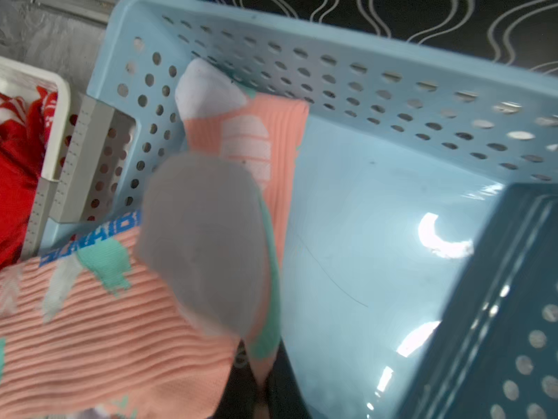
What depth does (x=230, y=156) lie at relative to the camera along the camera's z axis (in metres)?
0.169

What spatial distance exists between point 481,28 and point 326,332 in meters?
0.213

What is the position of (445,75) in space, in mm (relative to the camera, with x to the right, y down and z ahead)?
(67, -51, 99)

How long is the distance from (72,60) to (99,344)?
317 mm

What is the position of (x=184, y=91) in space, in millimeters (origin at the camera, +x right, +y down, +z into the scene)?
(-70, -81, 168)

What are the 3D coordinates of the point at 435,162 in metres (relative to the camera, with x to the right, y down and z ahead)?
(0.105, -0.030, 0.166)

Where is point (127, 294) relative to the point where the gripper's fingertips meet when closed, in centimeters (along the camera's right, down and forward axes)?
(-6.7, -1.1, 1.3)

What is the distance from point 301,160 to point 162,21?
0.128 meters

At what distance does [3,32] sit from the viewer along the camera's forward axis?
29.4cm

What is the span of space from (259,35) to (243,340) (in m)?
0.136

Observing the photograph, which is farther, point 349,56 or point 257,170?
point 257,170

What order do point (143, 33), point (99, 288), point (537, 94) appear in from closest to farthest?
point (537, 94) → point (99, 288) → point (143, 33)

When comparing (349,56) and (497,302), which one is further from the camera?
(497,302)

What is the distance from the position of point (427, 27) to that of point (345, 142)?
0.087m

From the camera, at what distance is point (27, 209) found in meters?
0.156

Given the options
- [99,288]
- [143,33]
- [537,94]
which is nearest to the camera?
[537,94]

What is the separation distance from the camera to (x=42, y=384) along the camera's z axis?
0.333ft

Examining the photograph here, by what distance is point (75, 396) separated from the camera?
0.098m

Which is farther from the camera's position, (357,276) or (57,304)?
(357,276)

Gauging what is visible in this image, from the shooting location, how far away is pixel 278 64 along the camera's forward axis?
141mm

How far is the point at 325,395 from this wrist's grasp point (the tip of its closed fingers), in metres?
0.125

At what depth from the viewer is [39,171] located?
0.154 metres

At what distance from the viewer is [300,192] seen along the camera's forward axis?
186 mm

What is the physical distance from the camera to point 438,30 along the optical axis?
6.44 inches

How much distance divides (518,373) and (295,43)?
0.678 feet

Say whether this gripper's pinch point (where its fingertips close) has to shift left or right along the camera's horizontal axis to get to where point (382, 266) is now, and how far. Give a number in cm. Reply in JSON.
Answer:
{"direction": "right", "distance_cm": 7.9}

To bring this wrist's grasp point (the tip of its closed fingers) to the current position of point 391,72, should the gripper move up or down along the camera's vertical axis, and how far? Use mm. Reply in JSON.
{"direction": "up", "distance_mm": 107}
